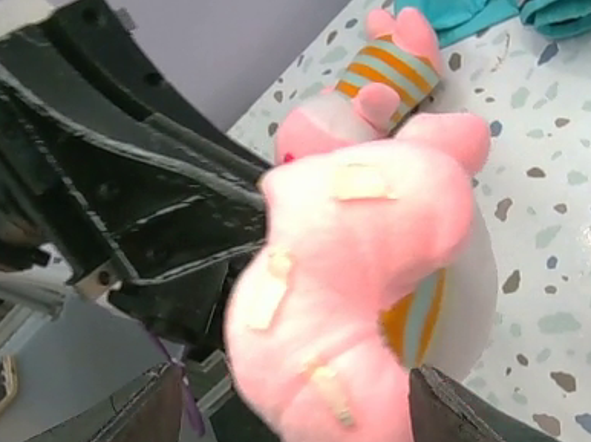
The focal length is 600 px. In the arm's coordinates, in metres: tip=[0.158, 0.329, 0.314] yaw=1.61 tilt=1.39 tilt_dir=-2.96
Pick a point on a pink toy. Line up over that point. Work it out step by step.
Pink toy: pixel (372, 216)
Where the gripper would land: (310, 383)
Gap right in the picture ≈ 0.026 m
Gap up in the picture ≈ 0.035 m
Picture right, in the arm's axes = (cos(yaw), sin(yaw)) = (cos(1.61), sin(1.61)) = (-0.039, 0.999)
Picture up, in the arm's axes = (-sin(yaw), cos(yaw)) = (-0.999, -0.039)
Move = gap right × picture right + gap up × picture up = 0.026 × (-0.039, 0.999) + 0.035 × (-0.999, -0.039) = (-0.036, 0.025) m
New position = tip + move = (0.158, 0.329) + (-0.036, 0.025) = (0.122, 0.354) m
Length of the move = √((-0.036)² + 0.025²) = 0.044 m
Already lined up (within 0.02 m)? 0.044 ≥ 0.02, so no
